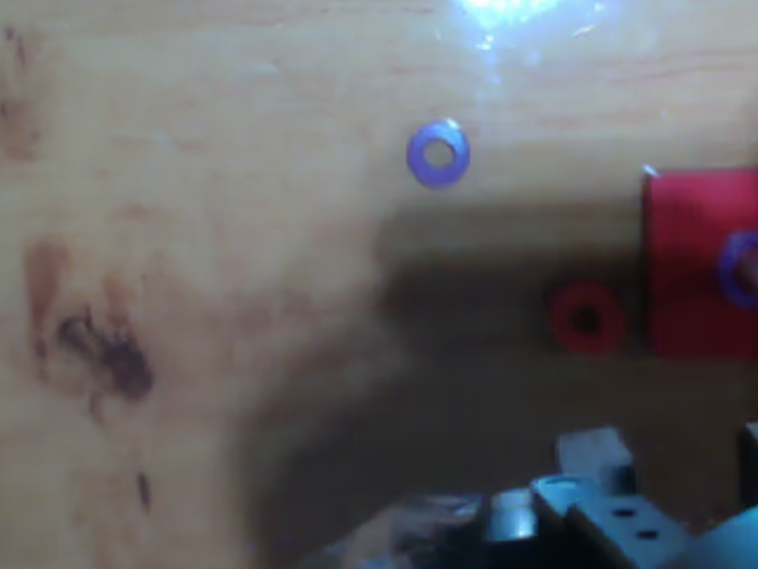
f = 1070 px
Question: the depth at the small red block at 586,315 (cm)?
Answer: Approx. 33.9 centimeters.

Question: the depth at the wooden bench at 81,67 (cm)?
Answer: Approx. 32.4 centimeters.

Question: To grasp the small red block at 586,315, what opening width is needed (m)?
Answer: Approx. 0.023 meters.

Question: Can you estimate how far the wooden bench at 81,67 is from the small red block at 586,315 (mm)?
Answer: Approx. 173 millimeters.

